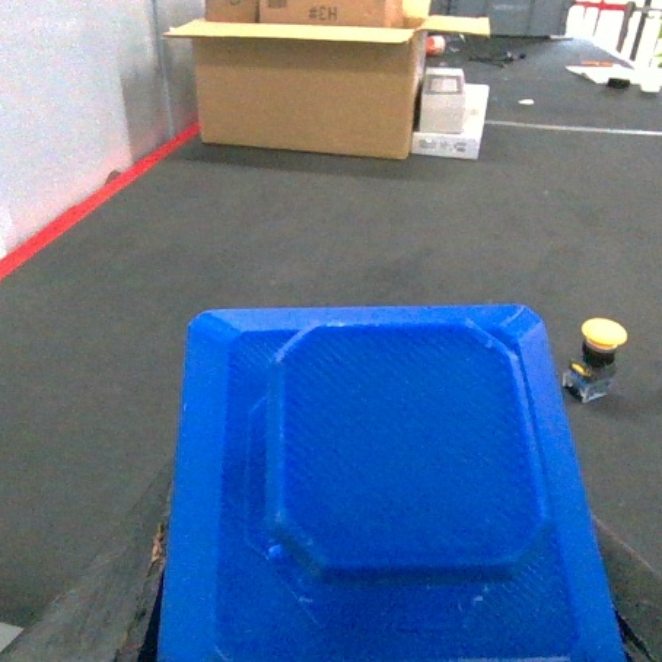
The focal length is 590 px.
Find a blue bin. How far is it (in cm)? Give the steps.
Location: (381, 502)
Edges: (175, 483), (581, 483)
Size in pixels = 581 − 175 = 406 px
True size ≈ 4.6 cm
Depth = focal length × true size ÷ size in pixels = 590 × 4.6 ÷ 406 = 6.7 cm
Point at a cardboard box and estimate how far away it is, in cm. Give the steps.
Location: (368, 6)
Edges: (260, 5), (401, 5)
Size in pixels = 401 − 260 = 141 px
True size ≈ 28.6 cm
Depth = focal length × true size ÷ size in pixels = 590 × 28.6 ÷ 141 = 119.7 cm
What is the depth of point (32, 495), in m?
0.499
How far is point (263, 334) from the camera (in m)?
0.069
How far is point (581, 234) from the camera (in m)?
0.940
